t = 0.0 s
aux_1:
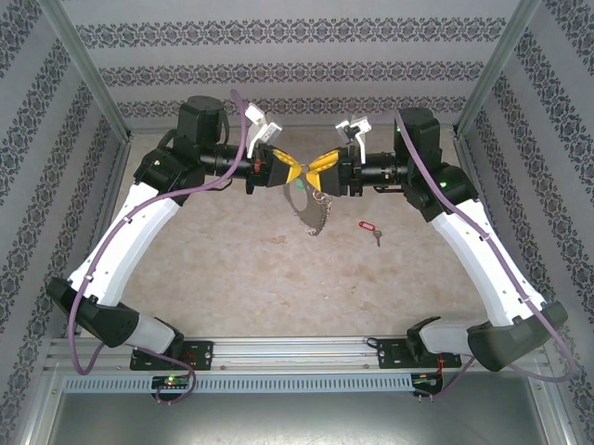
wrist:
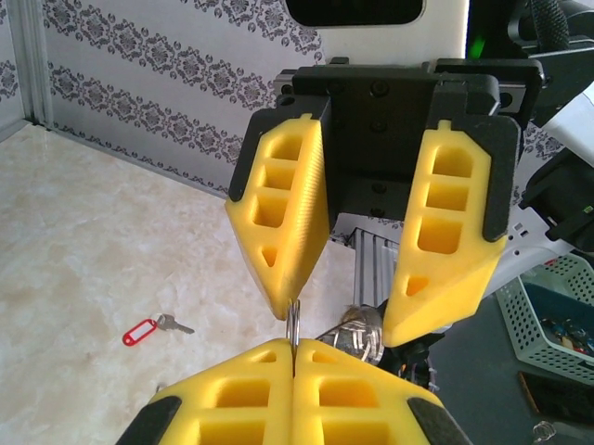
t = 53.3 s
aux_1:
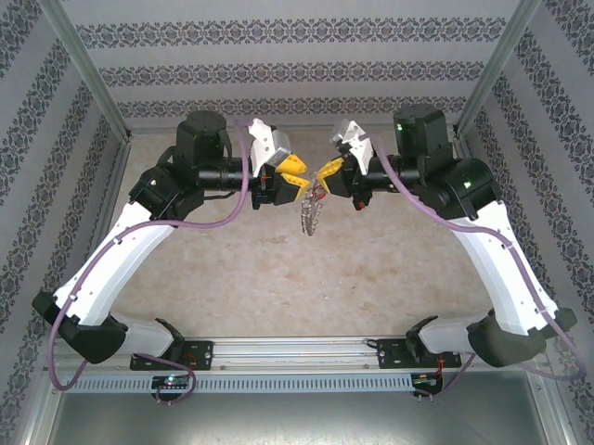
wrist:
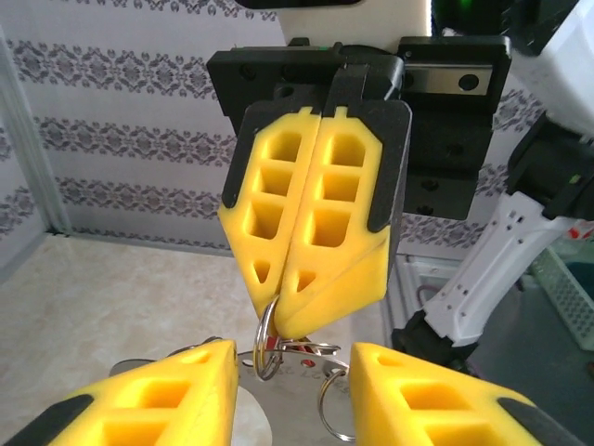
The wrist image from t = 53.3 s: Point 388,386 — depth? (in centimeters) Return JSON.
{"result_cm": 6.9}
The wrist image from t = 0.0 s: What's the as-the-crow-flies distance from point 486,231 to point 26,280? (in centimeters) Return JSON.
{"result_cm": 58.5}
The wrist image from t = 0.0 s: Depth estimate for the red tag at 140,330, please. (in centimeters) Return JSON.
{"result_cm": 50.4}
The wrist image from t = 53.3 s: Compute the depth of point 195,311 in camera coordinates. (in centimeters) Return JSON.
{"result_cm": 65.1}
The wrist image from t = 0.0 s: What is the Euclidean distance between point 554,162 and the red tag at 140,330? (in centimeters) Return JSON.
{"result_cm": 55.1}
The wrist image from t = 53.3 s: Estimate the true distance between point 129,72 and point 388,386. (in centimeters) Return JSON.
{"result_cm": 71.2}
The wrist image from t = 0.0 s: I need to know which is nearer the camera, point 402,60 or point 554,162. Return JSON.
{"result": "point 402,60"}
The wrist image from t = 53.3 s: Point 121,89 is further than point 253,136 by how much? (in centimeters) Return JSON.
{"result_cm": 54.1}
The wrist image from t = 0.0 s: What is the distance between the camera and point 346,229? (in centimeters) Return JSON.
{"result_cm": 84.1}
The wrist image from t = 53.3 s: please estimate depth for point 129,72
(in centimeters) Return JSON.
{"result_cm": 63.9}
